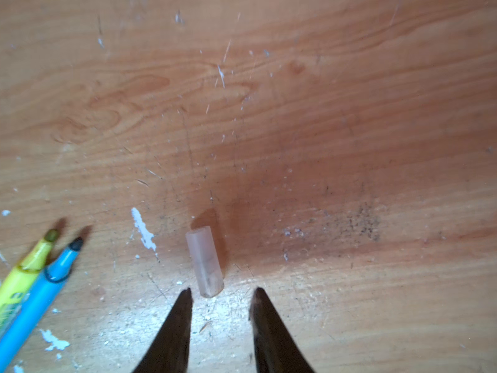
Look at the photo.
State the lateral offset of the yellow pen seen at column 0, row 311 with respect to the gripper tips. I need it in cm.
13.1 cm left
